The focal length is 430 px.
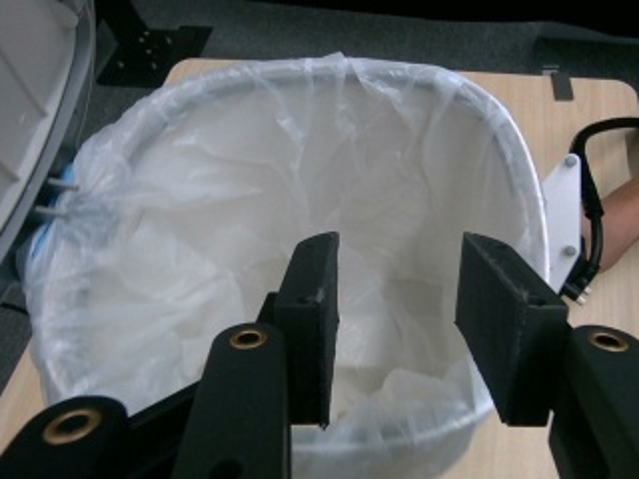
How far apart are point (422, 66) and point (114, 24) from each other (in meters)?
1.782

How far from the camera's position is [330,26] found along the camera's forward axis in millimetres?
1600

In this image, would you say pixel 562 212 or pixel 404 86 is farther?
pixel 562 212

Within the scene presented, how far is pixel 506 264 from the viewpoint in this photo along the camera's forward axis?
82mm

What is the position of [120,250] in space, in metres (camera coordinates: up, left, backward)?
(-0.005, 0.093, -0.213)

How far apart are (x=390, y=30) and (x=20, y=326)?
1498mm

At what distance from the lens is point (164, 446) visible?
6.5 centimetres

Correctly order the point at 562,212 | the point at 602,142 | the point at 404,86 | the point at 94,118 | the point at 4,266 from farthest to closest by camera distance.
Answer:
the point at 94,118 > the point at 602,142 > the point at 562,212 > the point at 404,86 > the point at 4,266

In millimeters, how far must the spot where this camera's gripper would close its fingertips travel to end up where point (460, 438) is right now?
72

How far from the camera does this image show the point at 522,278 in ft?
0.248

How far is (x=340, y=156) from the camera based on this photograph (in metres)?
0.267

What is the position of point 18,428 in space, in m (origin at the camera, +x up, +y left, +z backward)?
(-0.175, 0.276, -0.425)

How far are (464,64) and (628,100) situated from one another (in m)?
1.039

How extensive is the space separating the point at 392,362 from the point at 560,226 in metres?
0.184

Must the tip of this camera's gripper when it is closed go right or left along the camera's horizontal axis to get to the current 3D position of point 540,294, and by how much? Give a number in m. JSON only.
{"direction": "right", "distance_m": 0.016}

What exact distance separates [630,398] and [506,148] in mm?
157

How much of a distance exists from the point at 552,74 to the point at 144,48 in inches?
64.52

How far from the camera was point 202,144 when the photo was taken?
256 millimetres

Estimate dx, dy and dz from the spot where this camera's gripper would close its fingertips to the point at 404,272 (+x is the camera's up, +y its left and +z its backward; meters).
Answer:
(-0.023, -0.056, -0.275)

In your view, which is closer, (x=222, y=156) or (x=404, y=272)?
(x=222, y=156)

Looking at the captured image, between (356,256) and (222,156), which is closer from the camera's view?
(222,156)

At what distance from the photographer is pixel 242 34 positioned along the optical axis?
1667mm

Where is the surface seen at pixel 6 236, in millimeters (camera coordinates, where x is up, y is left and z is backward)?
(1, 119, -176)

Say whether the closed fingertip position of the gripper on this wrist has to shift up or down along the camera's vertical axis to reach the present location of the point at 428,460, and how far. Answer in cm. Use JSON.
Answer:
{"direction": "down", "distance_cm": 6.9}

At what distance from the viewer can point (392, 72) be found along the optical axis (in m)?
0.216

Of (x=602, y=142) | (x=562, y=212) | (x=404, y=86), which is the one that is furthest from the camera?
(x=602, y=142)

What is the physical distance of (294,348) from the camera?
2.89 inches
